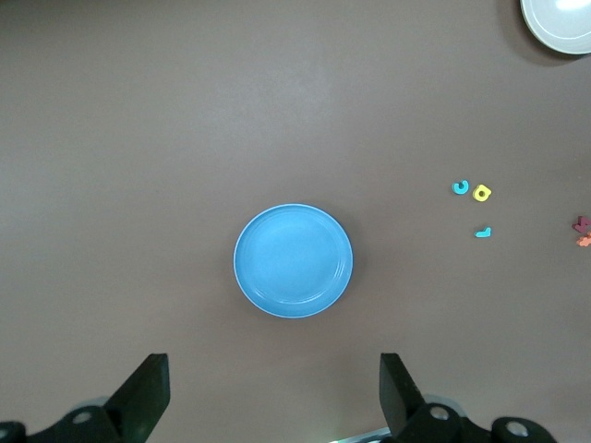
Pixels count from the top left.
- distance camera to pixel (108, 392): 66cm
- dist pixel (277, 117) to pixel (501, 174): 39cm
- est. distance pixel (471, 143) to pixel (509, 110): 8cm
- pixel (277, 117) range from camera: 57cm
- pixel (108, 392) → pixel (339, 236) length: 52cm
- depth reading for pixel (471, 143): 59cm
